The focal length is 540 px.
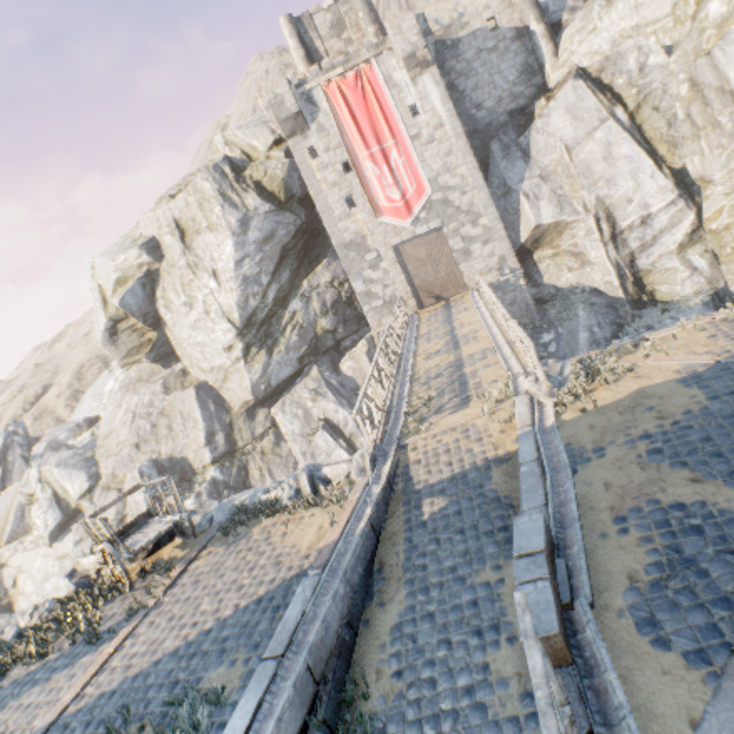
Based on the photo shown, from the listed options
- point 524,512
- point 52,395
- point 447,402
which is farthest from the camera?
point 52,395

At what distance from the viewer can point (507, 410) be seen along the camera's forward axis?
481 inches

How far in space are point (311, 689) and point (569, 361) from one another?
828 centimetres

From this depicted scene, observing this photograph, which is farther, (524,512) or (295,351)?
(295,351)

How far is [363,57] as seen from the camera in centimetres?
2676

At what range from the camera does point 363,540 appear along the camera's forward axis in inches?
398

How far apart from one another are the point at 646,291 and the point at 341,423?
17.1 meters

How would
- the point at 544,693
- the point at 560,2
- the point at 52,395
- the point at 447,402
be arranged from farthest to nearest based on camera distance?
the point at 52,395 > the point at 560,2 > the point at 447,402 > the point at 544,693

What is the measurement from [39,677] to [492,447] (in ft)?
31.3

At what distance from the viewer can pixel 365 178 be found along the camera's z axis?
28570 millimetres

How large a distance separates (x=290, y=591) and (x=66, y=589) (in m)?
7.13

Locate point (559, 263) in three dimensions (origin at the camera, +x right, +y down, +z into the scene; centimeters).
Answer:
(1038, -575, 2852)

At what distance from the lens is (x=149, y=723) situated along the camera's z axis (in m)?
8.03

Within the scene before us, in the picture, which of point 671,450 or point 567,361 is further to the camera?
point 567,361

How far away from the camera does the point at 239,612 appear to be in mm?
9599

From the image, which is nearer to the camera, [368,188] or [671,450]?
[671,450]

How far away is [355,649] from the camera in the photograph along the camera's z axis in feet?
29.2

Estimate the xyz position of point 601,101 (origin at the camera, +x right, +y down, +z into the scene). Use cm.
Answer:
(1201, -1372, 2601)

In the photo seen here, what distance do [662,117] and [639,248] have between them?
6.40 m

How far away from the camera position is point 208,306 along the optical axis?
105 ft

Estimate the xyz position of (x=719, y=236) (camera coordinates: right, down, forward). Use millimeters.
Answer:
(15631, -5899, 23296)

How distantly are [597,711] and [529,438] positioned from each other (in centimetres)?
552

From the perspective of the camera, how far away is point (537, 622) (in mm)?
5852
